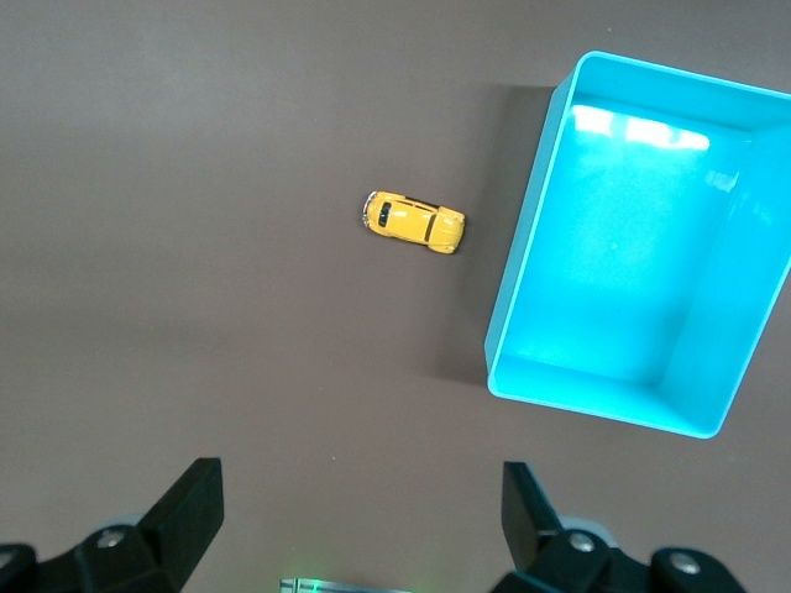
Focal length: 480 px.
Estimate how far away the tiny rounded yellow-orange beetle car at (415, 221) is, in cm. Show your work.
Real size ≈ 11.1 cm
Edges: (364, 206), (462, 236)
Size in the image = √((462 - 364)² + (236 - 206)²) = 102 px
Distance from the camera = focal length · real size / size in the image = 480 · 11.1 / 102 = 52.2 cm
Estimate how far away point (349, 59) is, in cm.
49.2
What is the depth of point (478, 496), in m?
0.617
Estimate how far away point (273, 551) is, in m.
0.649
